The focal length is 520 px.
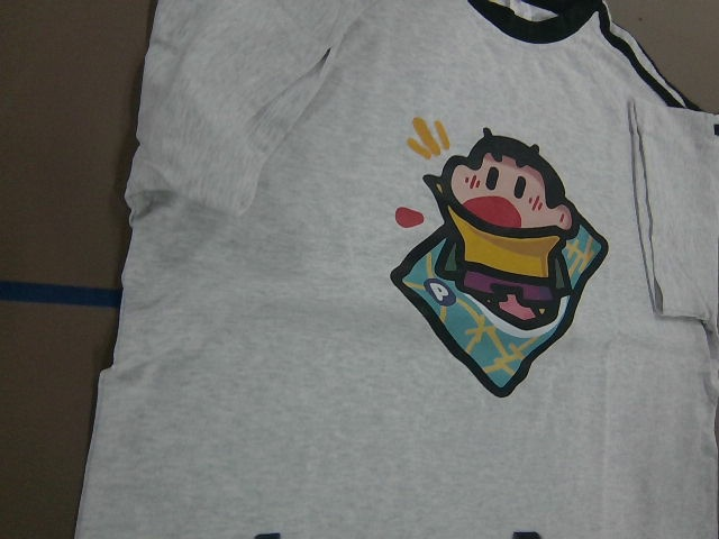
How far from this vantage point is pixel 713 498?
1.572 ft

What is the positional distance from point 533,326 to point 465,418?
9.3 cm

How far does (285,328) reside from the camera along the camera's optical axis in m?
0.323

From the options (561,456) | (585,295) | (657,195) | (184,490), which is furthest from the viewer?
(657,195)

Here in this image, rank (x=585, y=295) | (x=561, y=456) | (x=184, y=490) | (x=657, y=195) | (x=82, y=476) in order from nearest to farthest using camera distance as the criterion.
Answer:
1. (x=82, y=476)
2. (x=184, y=490)
3. (x=561, y=456)
4. (x=585, y=295)
5. (x=657, y=195)

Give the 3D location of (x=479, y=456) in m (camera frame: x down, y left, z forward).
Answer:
(0.131, -0.085, 0.373)

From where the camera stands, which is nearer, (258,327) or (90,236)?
(90,236)

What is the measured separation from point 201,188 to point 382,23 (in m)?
0.186

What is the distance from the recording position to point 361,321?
0.344 metres

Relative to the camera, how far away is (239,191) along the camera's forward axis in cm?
32.1

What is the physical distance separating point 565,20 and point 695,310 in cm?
29.4

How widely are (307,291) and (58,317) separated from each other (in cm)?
13.7

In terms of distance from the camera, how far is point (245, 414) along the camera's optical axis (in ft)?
1.008

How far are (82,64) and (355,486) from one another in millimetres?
299

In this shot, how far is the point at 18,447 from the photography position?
0.850ft

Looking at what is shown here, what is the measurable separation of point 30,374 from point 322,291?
0.165 meters

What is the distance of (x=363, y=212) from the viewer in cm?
35.3

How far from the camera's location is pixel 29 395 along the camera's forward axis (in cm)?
26.3

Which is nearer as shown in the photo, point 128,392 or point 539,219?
point 128,392

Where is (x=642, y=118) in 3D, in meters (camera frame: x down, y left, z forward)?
(-0.147, -0.268, 0.496)

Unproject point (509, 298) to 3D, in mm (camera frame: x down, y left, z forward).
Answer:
(20, -115, 402)

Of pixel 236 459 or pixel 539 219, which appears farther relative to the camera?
pixel 539 219

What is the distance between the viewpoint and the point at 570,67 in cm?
46.5
